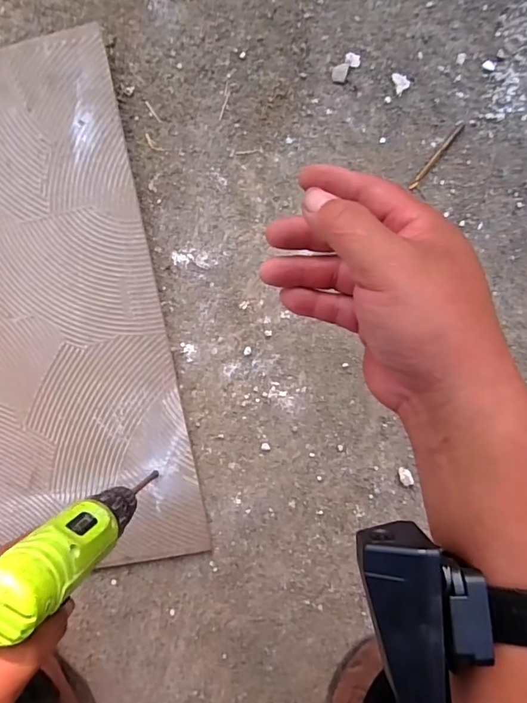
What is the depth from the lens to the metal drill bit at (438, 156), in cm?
50.0
